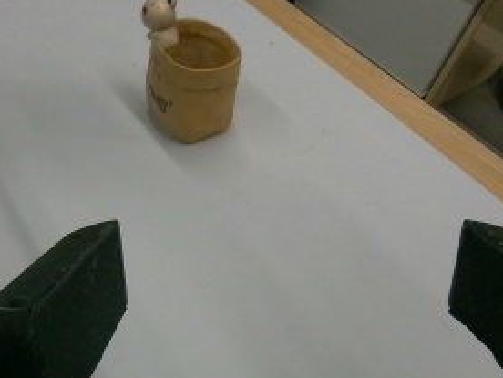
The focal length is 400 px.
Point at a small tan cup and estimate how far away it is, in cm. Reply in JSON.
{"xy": [192, 73], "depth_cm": 29.8}
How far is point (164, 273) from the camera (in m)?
0.276
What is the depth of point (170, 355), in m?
0.243
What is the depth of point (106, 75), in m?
0.394
